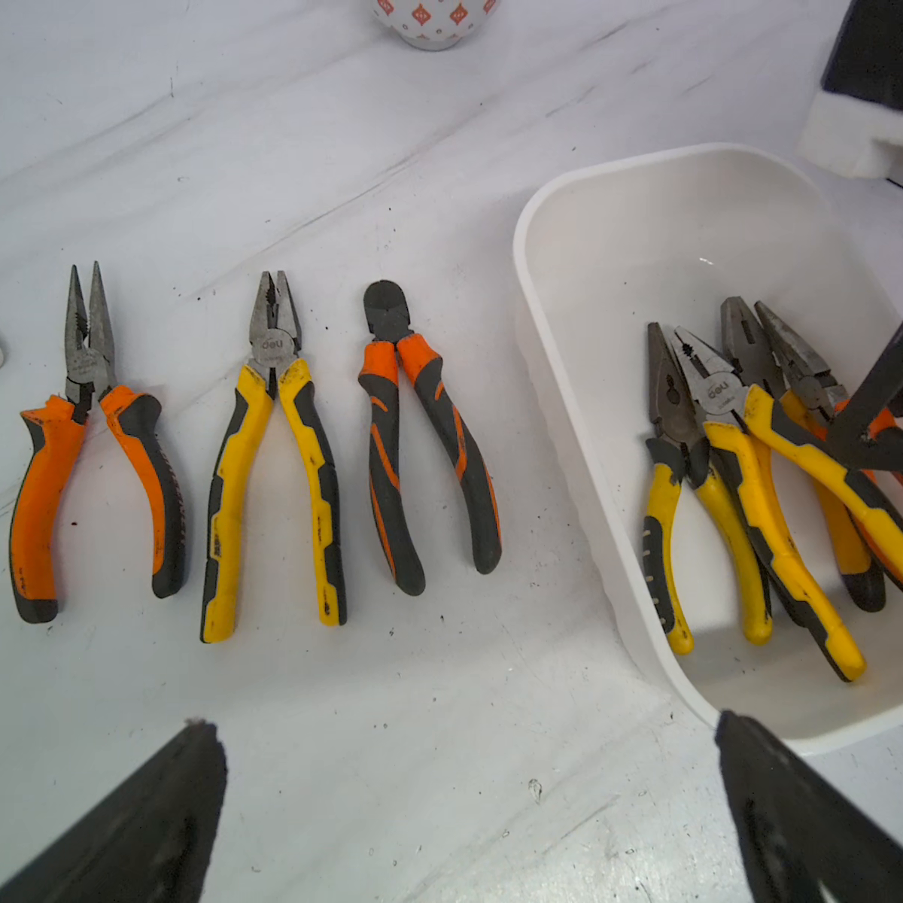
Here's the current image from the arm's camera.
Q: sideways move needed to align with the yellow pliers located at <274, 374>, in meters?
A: Taken left-right from the claw, the yellow pliers located at <274, 374> is located 0.092 meters left.
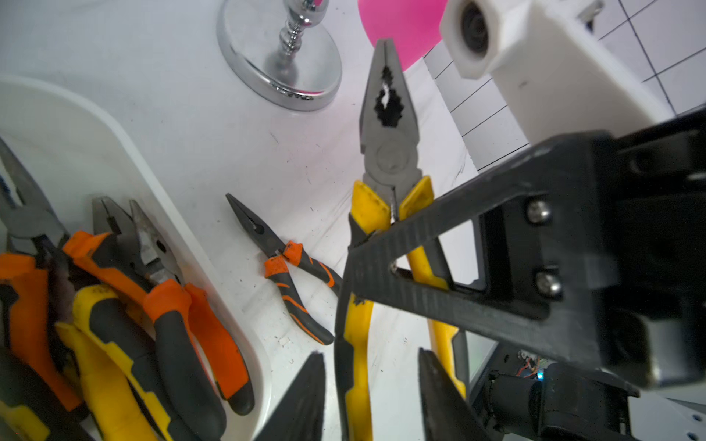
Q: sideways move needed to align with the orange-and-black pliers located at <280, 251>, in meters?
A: Taken left-right from the claw, the orange-and-black pliers located at <280, 251> is located 0.081 meters left.
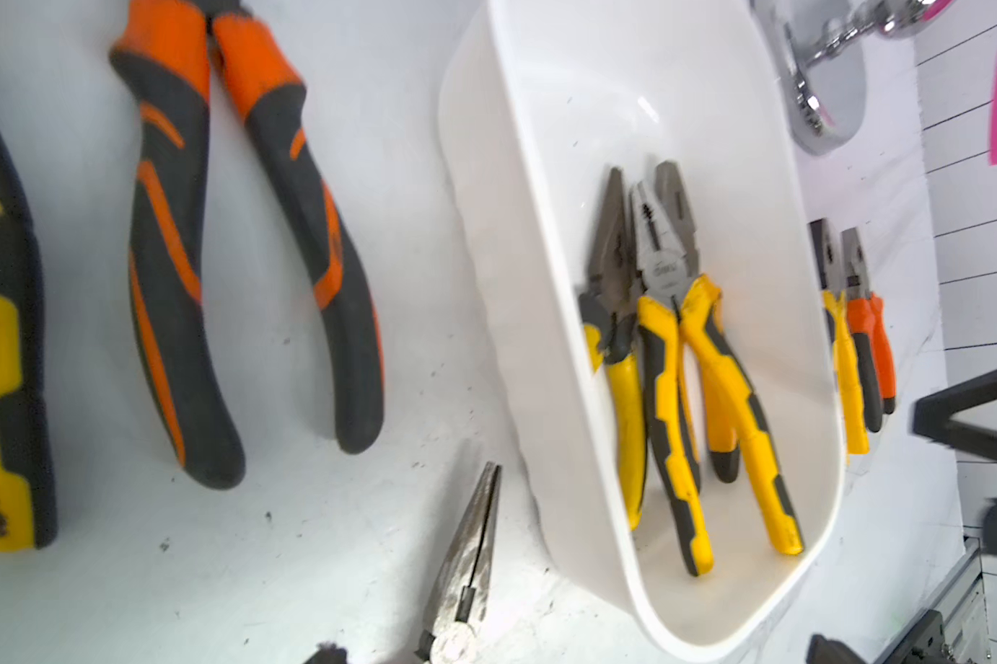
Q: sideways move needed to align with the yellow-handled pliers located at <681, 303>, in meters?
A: Taken left-right from the claw, the yellow-handled pliers located at <681, 303> is located 0.053 meters right.
